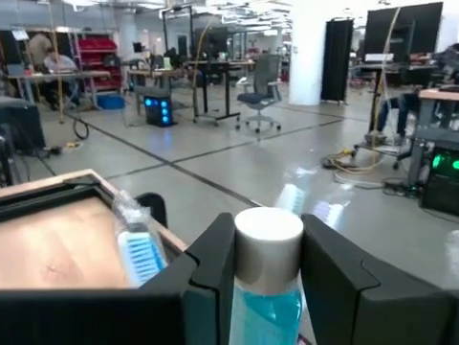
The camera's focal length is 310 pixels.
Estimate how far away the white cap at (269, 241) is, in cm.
9.7
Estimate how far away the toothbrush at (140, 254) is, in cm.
14.7
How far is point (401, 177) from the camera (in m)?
2.888
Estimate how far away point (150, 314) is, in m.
0.035
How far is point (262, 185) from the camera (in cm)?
277.7
